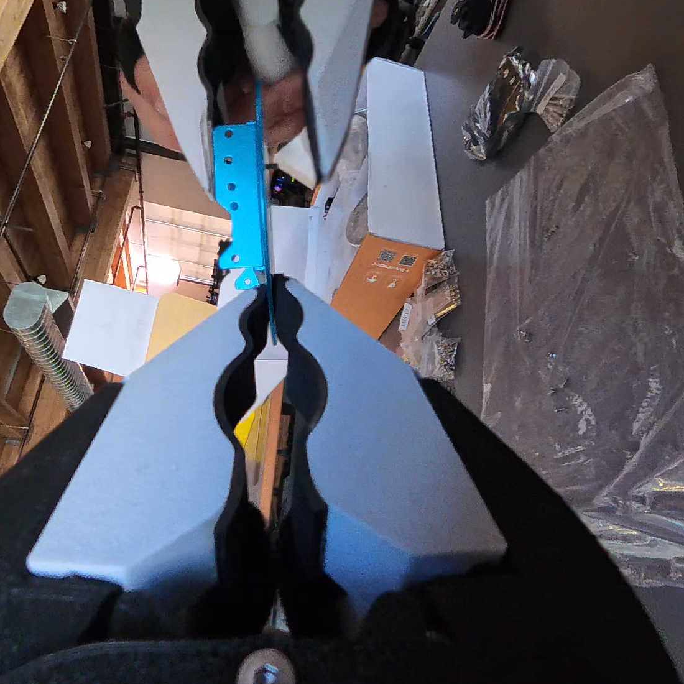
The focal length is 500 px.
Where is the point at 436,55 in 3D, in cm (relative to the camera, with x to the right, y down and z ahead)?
(11.9, -37.8, 67.3)

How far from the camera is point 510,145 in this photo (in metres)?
0.458

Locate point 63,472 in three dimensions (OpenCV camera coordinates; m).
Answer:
(-0.043, 0.020, 0.072)

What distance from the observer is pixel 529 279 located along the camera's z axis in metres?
0.401

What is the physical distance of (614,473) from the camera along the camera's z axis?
0.976 feet

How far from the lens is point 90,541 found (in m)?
0.063

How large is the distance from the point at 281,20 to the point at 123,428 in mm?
172

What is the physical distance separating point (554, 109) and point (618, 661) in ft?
1.381

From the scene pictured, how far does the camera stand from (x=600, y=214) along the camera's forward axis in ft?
1.119

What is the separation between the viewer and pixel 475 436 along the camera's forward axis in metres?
0.088

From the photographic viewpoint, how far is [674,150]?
0.298 m

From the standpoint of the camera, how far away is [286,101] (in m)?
0.209

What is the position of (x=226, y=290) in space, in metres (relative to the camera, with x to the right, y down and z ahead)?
(-0.126, -0.057, 0.521)

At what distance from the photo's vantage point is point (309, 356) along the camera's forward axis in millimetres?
103
